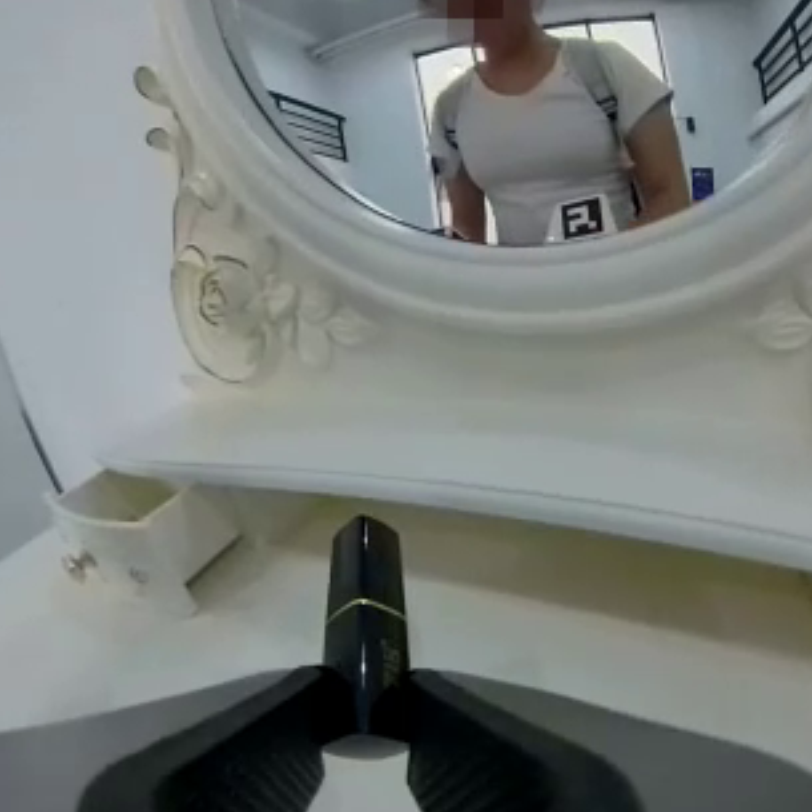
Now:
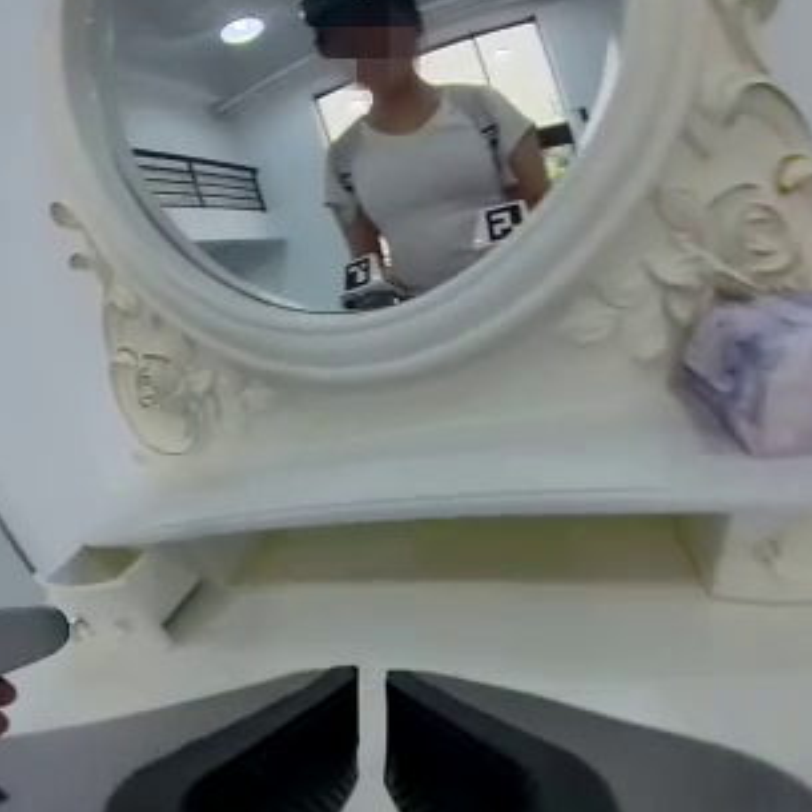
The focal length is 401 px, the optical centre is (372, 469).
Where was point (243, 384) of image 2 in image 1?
[332, 310]
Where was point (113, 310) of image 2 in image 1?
[188, 199]
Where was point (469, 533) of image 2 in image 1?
[573, 544]
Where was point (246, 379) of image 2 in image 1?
[337, 303]
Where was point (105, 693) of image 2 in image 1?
[102, 649]
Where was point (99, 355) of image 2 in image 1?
[164, 252]
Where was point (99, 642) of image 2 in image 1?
[109, 591]
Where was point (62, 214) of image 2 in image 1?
[148, 81]
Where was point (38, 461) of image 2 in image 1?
[76, 368]
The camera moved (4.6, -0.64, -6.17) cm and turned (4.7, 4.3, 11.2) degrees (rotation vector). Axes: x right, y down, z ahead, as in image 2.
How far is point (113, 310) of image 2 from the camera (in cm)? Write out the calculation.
Match in image 1: (188, 199)
Lens distortion: too large to triangulate
Estimated depth ≈ 35.5 cm
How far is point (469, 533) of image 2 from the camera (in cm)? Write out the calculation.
Match in image 1: (573, 544)
Lens distortion: too large to triangulate
Estimated depth ≈ 32.0 cm
